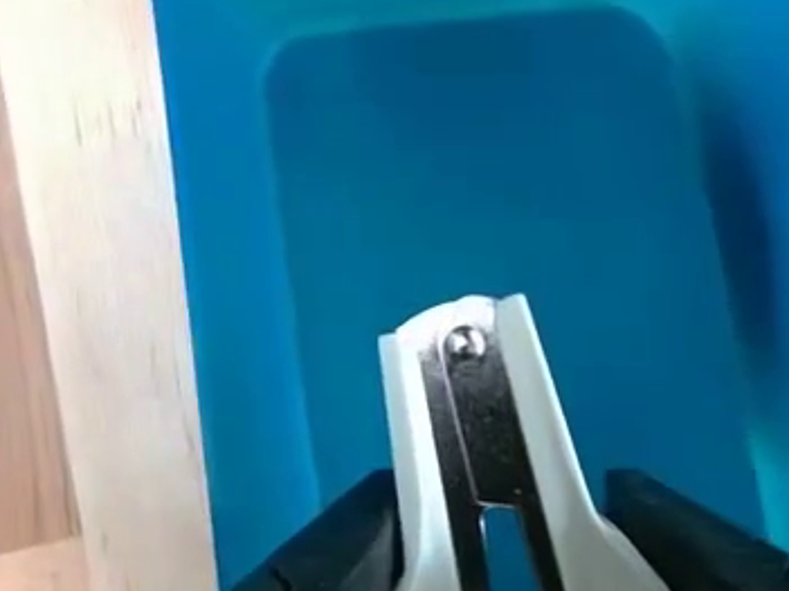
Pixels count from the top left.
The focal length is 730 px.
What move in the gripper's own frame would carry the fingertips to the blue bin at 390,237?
Left: 1.0in, up: 0.9in and forward: 3.3in.
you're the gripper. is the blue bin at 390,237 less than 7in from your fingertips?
Yes.
